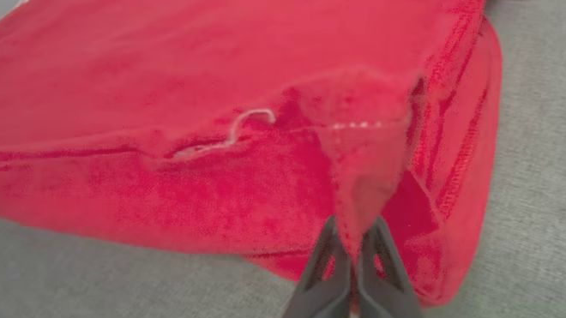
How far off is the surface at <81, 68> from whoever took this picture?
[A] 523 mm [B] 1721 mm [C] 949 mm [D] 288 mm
D
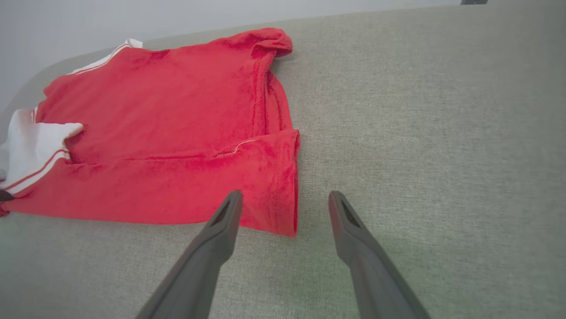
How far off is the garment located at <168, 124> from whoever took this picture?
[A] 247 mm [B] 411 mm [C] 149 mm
A
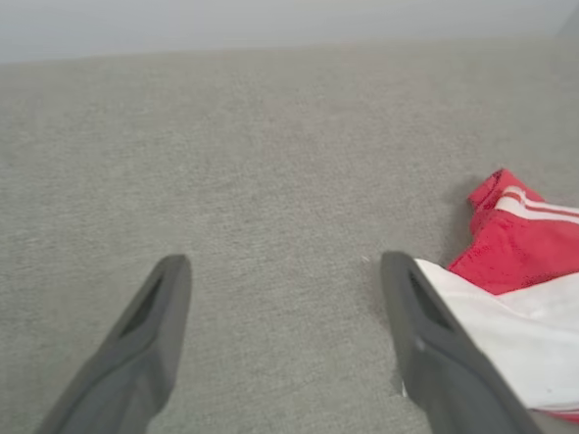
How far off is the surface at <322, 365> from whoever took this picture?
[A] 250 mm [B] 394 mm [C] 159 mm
A
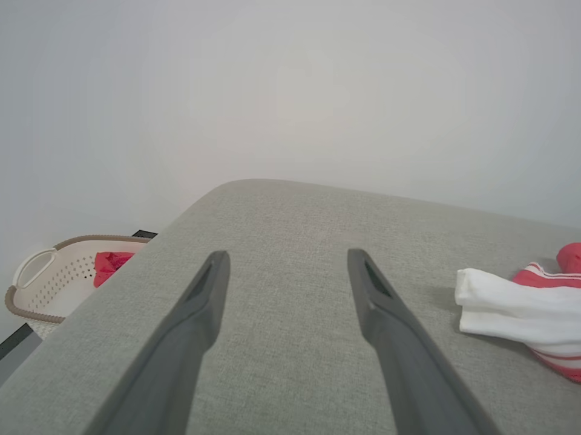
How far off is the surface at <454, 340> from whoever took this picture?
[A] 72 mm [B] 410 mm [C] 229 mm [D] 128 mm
C
